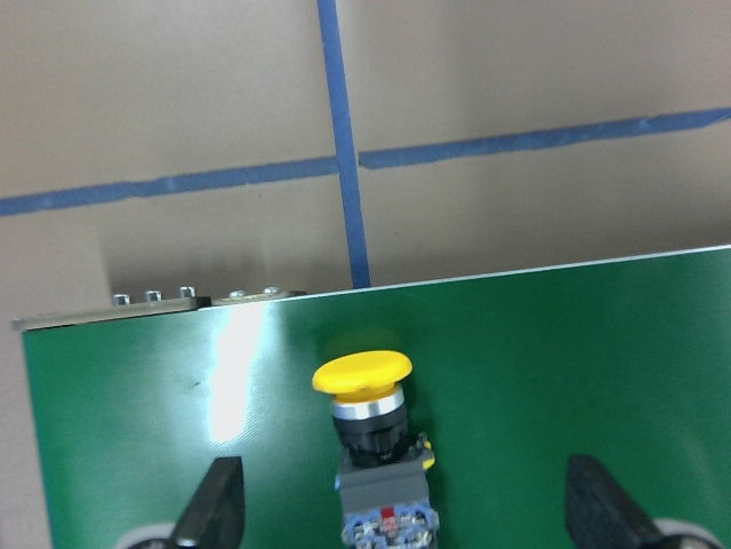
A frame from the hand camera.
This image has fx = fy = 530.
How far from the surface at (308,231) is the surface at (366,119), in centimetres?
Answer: About 7.0 cm.
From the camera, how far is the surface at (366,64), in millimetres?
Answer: About 294 mm.
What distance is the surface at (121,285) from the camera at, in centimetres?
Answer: About 29.3 cm.
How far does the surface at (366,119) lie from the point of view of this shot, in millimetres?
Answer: About 294 mm.
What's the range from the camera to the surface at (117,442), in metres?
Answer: About 0.223 m.
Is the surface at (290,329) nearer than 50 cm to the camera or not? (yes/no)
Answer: Yes.
